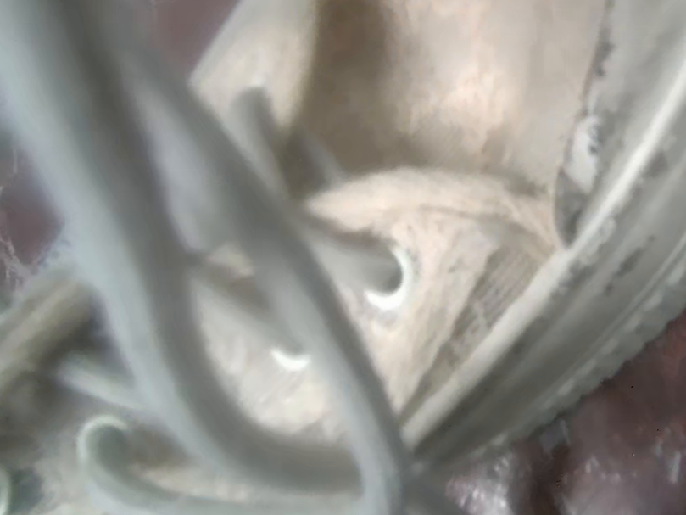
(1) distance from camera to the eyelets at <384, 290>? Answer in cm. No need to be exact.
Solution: ~8 centimeters
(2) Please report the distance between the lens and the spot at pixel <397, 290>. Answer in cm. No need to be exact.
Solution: ~8 centimeters
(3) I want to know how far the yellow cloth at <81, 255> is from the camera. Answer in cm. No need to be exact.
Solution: Not in view
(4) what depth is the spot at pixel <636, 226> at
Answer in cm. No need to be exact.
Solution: ~7 centimeters
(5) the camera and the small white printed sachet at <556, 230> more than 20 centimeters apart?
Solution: Not in view
